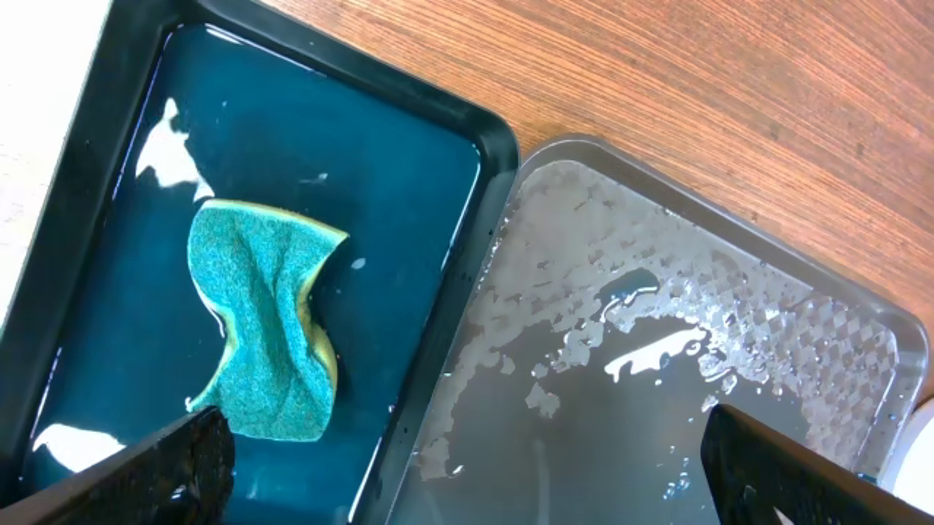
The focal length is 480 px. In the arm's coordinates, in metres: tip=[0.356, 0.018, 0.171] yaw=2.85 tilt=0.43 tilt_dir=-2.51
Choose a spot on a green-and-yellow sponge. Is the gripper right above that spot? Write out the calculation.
Green-and-yellow sponge: at (260, 248)
Going straight down, the gripper lands at: (381, 285)
Error right in the image ≈ -0.059 m
Error up in the image ≈ 0.025 m
Image right, in the arm's axes = (cos(yaw), sin(yaw)) = (cos(2.85), sin(2.85)) = (-0.958, 0.287)
Image up, in the arm's axes = (-sin(yaw), cos(yaw)) = (-0.287, -0.958)
Move = error right × image right + error up × image up = -0.059 × (-0.958, 0.287) + 0.025 × (-0.287, -0.958) = (0.049, -0.041) m
New position = tip + move = (0.356, 0.018) + (0.049, -0.041) = (0.405, -0.023) m
Distance to move = √(0.049² + (-0.041)²) = 0.064 m
Lined up (within 0.02 m)? 0.064 ≥ 0.02, so no
